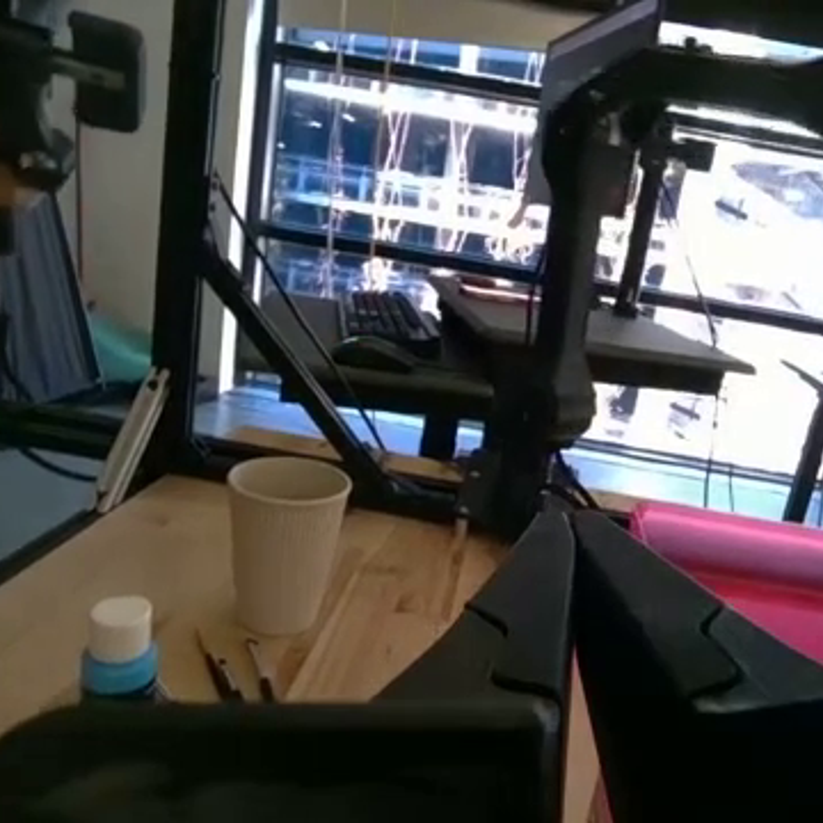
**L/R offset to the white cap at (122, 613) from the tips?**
Something like 19.2cm left.

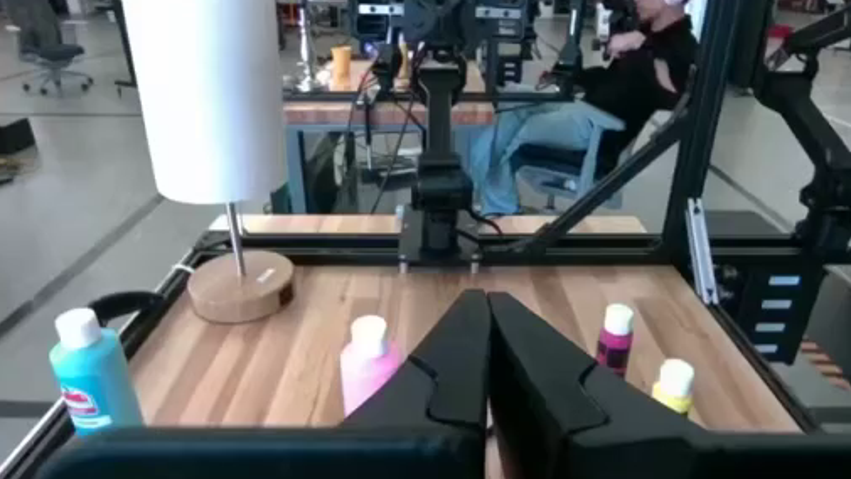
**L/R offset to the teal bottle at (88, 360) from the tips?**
Something like 29.1cm left.

